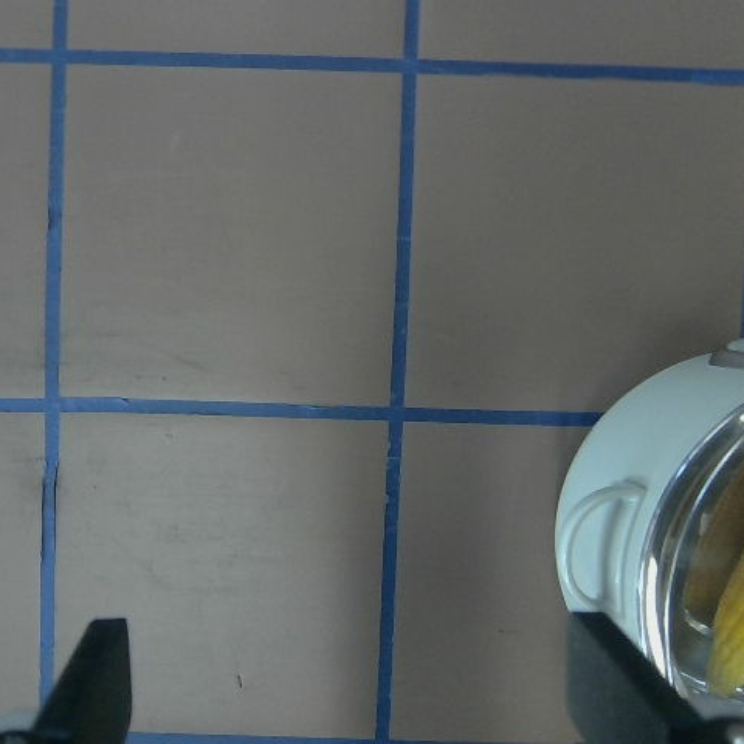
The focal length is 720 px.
### Give a pixel on a pot, and its distance along the optical axis in inches. Not visible? Then just say "can't see it".
(623,510), 15 inches

